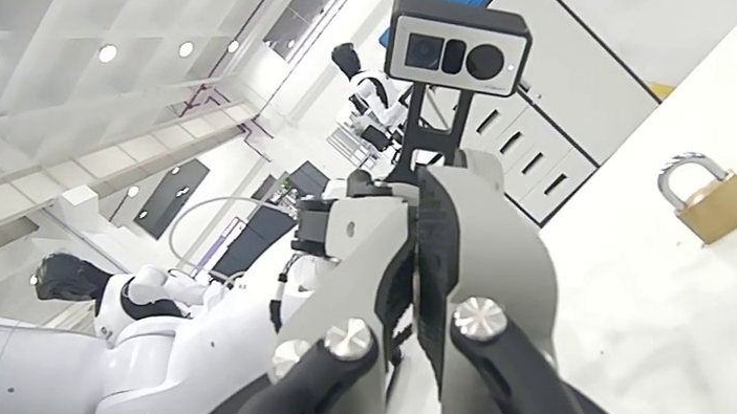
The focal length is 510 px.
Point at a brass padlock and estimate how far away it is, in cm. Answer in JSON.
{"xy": [724, 201], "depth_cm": 31.8}
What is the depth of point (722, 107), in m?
0.430
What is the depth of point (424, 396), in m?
0.550
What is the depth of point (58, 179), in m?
4.796
